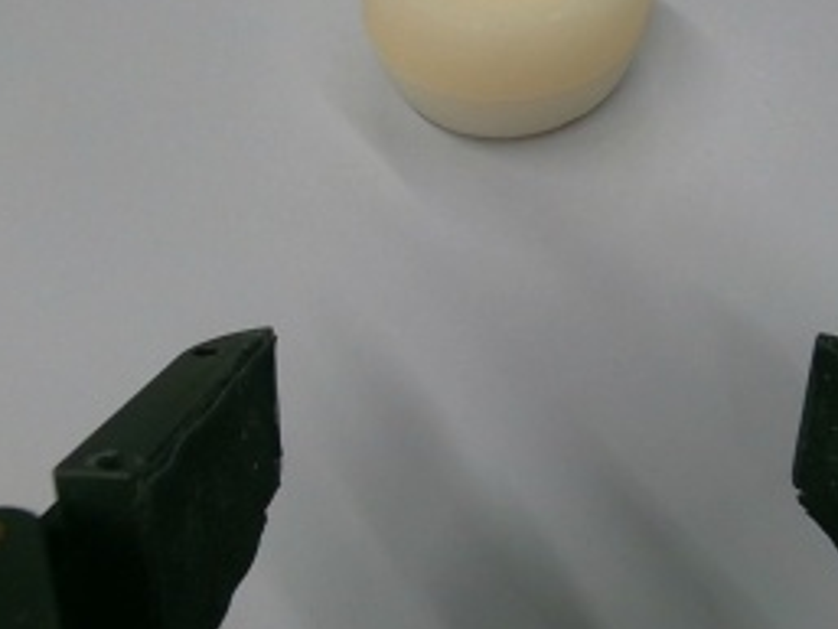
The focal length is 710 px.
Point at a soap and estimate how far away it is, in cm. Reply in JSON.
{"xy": [507, 4], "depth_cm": 14.3}
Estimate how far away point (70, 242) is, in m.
0.167
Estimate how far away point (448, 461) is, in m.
0.138
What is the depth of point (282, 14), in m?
0.193
